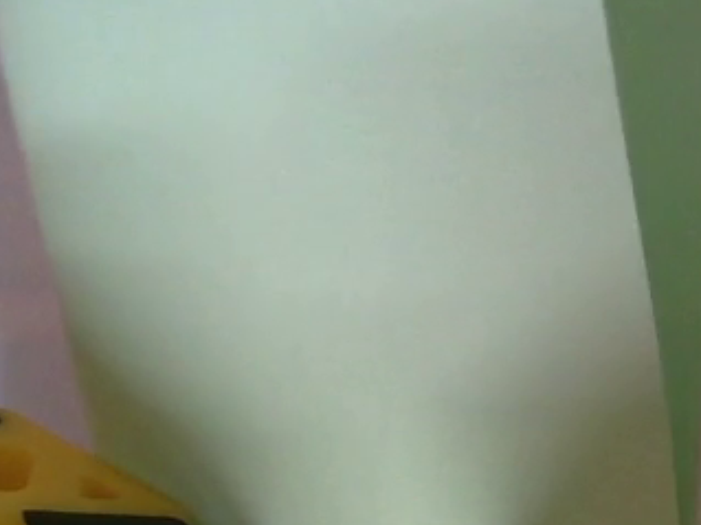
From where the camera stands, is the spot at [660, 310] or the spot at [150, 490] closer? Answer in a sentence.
Of the spot at [660, 310] and the spot at [150, 490], the camera is closer to the spot at [660, 310].
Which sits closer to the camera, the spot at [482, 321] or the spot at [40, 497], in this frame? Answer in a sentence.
Comparing the spot at [482, 321] and the spot at [40, 497], the smaller distance from the camera belongs to the spot at [482, 321].
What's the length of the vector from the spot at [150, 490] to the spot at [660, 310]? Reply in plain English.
Straight-line distance, the spot at [150, 490] to the spot at [660, 310]: 8.5 centimeters.
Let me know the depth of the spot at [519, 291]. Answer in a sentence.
Along the camera's viewing axis, the spot at [519, 291] is 9.0 centimeters out.
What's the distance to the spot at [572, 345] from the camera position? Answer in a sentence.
Measured from the camera, the spot at [572, 345] is 8.5 centimeters away.
